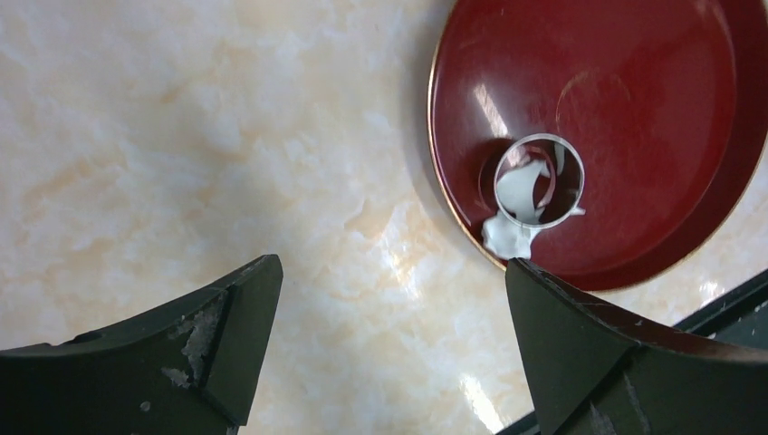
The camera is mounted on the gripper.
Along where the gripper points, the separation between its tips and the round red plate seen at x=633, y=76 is 21.9 centimetres.
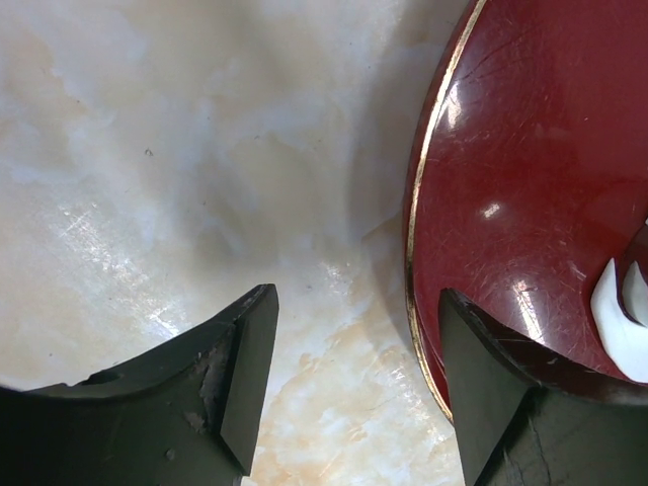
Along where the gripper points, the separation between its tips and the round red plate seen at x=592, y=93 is 6.9 centimetres.
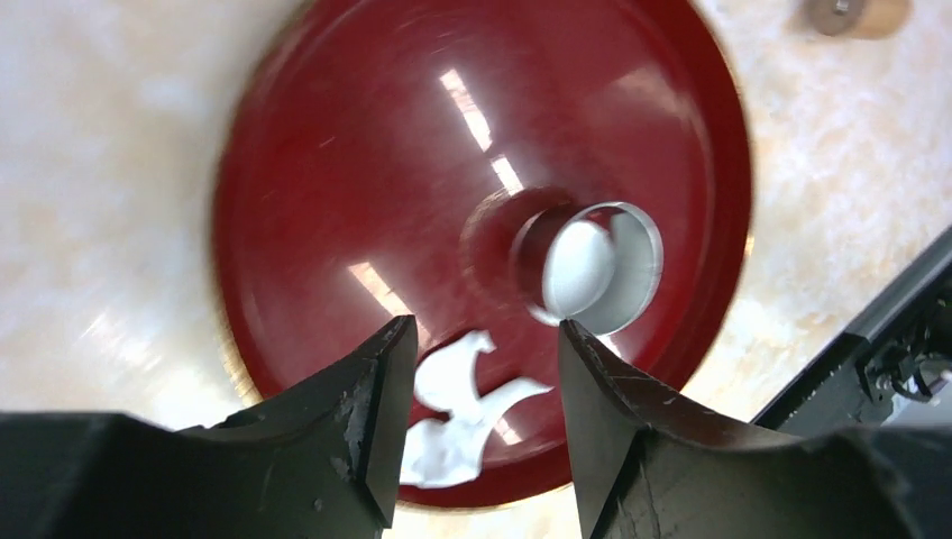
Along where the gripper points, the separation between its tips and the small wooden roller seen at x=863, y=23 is 22.0 centimetres.
